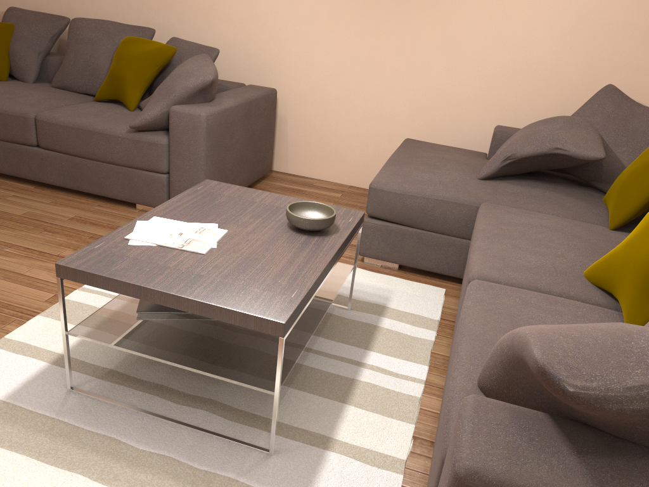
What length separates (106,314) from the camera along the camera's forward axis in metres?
2.22

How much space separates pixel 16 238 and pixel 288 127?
237 cm

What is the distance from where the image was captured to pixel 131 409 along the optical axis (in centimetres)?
211

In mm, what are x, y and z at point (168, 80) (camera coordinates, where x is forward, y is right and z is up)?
(3656, -1012, 1062)

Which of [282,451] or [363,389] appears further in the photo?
[363,389]

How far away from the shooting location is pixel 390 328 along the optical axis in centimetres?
284

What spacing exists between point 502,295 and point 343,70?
2.97 meters

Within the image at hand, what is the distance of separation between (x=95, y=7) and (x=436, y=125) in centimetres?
318

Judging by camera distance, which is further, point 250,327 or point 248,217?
point 248,217

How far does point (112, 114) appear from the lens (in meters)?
3.92

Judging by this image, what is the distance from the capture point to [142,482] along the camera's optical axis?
6.00 feet

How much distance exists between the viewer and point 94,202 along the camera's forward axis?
12.9 feet

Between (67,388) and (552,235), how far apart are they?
7.25 feet

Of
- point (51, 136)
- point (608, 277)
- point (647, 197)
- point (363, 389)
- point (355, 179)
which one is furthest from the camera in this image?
point (355, 179)

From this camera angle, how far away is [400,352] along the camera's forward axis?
2.66m

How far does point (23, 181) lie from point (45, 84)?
41.2 inches

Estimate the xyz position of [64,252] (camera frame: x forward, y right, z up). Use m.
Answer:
(3.21, -1.48, -0.05)

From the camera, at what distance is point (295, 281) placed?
6.63 feet

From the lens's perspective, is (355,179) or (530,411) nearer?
(530,411)

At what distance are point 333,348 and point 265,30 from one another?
3.05 meters

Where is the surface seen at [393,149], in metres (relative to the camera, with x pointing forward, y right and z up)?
(4.67, 0.57, 0.78)

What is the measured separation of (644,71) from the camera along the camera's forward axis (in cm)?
395

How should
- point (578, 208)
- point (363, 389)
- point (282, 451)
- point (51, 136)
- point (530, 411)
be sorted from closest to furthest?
1. point (530, 411)
2. point (282, 451)
3. point (363, 389)
4. point (578, 208)
5. point (51, 136)
